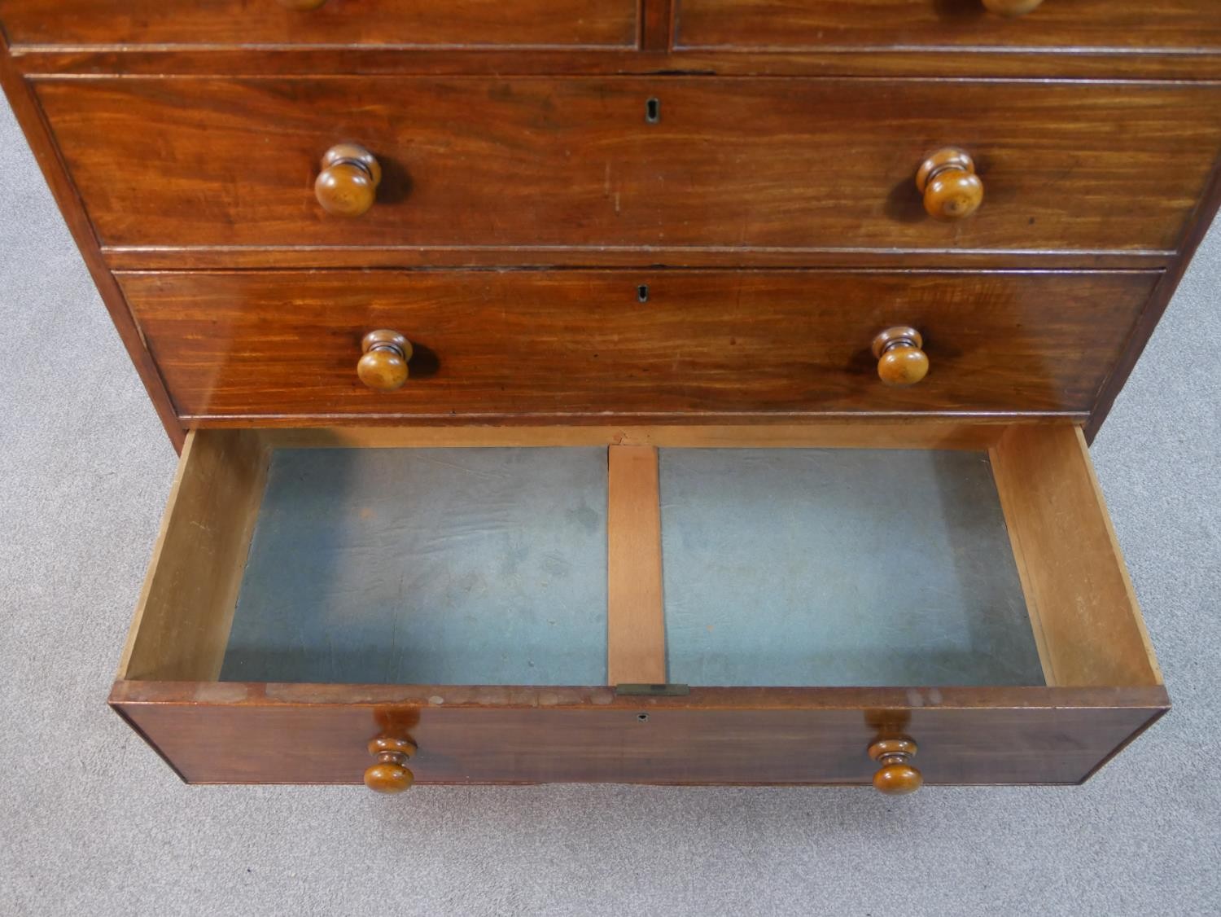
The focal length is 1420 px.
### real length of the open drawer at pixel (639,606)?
Around 3.2 ft

